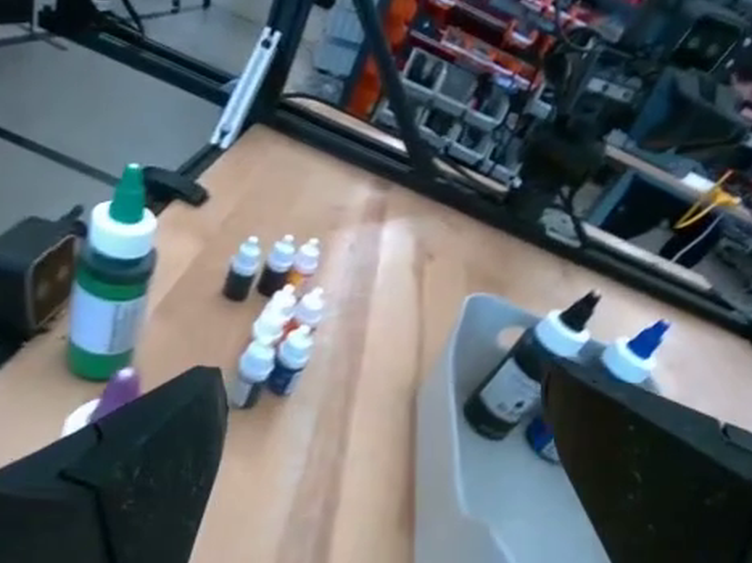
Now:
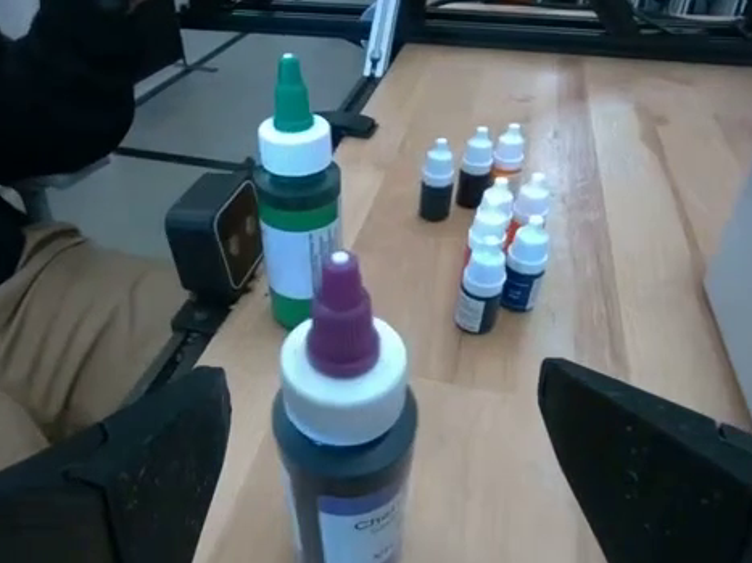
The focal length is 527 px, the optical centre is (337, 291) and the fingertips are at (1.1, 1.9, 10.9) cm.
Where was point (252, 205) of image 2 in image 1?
[69, 257]
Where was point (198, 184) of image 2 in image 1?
[21, 228]
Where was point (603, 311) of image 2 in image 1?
[342, 405]
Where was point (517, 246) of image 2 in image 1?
[287, 345]
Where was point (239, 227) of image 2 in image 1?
[51, 274]
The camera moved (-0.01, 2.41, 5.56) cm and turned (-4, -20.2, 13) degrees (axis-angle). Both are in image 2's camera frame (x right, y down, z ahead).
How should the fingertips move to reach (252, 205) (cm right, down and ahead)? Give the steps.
Match in image 1: (69, 257)
Lens distortion: small
With the camera's turn undone = (69, 257) rotated by (4, 20.2, -13) degrees = (268, 261)
Disparity in y = 261 − 205 = 56 px
Pixels from centre = 261 − 291 = -30 px
Depth = (focal length × move down − pixels from centre × move ahead) ÷ disparity = (527 × 2.41 − (-30) × 5.56) ÷ 56 = (1270.07 − (-166.8)) ÷ 56 = 1436.87 ÷ 56 = 25.7 cm
Right of the camera = (x − centre x) × depth ÷ focal length = (252 − 337) × 25.7 ÷ 527 = -4.1 cm
Down from the camera = (y − centre y) × depth ÷ focal length = (205 − 291) × 25.7 ÷ 527 = -4.2 cm
From the fingertips = (right, down, depth) − fingertips = (-4.1, -4.2, 25.7) − (1.1, 1.9, 10.9) = (-5.2, -6.1, 14.8) cm
Is that point where the fingertips would close? no
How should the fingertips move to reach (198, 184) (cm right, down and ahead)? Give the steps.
Match in image 1: (21, 228)
Lens distortion: small
With the camera's turn undone = (21, 228) rotated by (4, 20.2, -13) degrees = (226, 246)
Disparity in y = 246 − 184 = 62 px
Pixels from centre = 246 − 291 = -45 px
Depth = (focal length × move down − pixels from centre × move ahead) ÷ disparity = (527 × 2.41 − (-45) × 5.56) ÷ 62 = (1270.07 − (-250.2)) ÷ 62 = 1520.27 ÷ 62 = 24.5 cm
Right of the camera = (x − centre x) × depth ÷ focal length = (198 − 337) × 24.5 ÷ 527 = -6.5 cm
Down from the camera = (y − centre y) × depth ÷ focal length = (184 − 291) × 24.5 ÷ 527 = -5.0 cm
From the fingertips = (right, down, depth) − fingertips = (-6.5, -5.0, 24.5) − (1.1, 1.9, 10.9) = (-7.6, -6.9, 13.6) cm
Is that point where the fingertips would close? no
